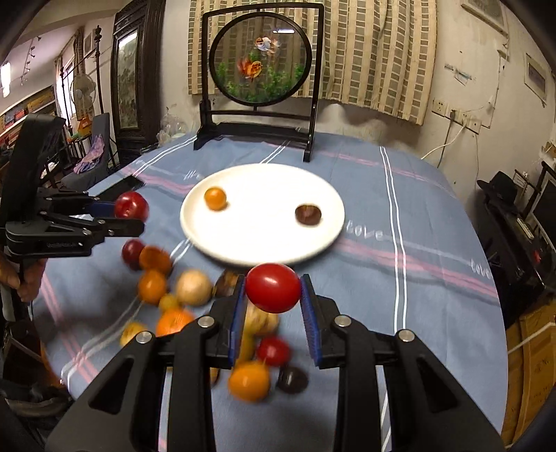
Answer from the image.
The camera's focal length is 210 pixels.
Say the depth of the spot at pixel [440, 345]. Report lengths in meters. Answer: 0.171 m.
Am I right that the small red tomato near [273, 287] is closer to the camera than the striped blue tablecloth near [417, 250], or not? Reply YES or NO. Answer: YES.
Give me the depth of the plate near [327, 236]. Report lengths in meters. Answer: 0.284 m.
